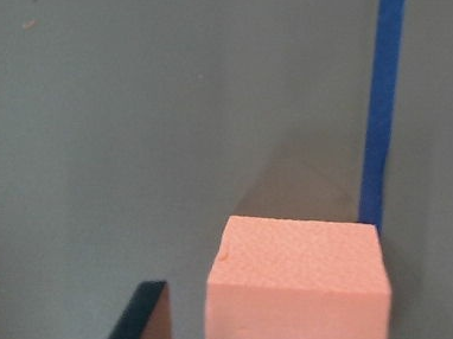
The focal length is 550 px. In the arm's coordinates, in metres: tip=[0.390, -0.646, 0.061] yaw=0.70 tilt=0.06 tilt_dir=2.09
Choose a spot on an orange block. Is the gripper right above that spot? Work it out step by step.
Orange block: pixel (299, 289)
Where the gripper would land: (330, 273)
Error right in the picture ≈ -0.010 m
Error up in the picture ≈ -0.002 m
Picture right, in the arm's axes = (cos(yaw), sin(yaw)) = (cos(0.70), sin(0.70)) = (0.765, 0.644)
Picture up, in the arm's axes = (-sin(yaw), cos(yaw)) = (-0.644, 0.765)
Move = error right × picture right + error up × picture up = -0.010 × (0.765, 0.644) + (-0.002) × (-0.644, 0.765) = (-0.006, -0.008) m
New position = tip + move = (0.390, -0.646) + (-0.006, -0.008) = (0.384, -0.654) m
Length of the move = √((-0.006)² + (-0.008)²) = 0.010 m
Lined up (within 0.02 m)? 0.010 < 0.02, so yes
